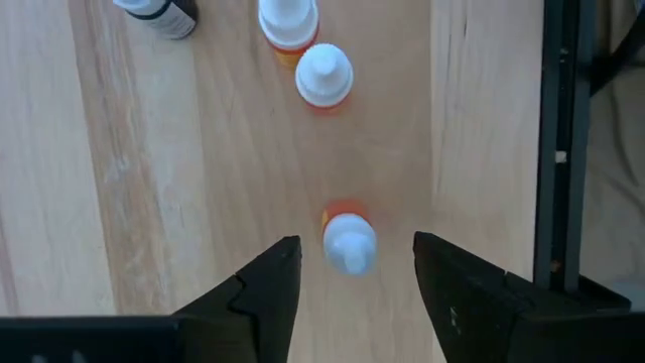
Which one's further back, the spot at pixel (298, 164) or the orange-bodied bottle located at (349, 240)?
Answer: spot at pixel (298, 164)
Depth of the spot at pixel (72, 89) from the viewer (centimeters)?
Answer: 12.9
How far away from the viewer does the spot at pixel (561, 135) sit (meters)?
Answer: 0.135
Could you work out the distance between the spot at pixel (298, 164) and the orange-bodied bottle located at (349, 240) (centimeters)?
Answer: 4.7
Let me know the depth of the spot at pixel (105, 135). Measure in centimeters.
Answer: 13.2
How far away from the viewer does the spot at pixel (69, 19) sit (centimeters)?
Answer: 12.5
